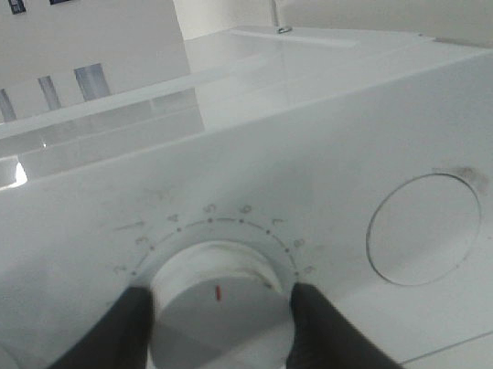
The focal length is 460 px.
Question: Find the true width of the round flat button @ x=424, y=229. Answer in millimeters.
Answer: 36 mm

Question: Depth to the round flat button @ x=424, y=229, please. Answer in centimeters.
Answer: 13.2 cm

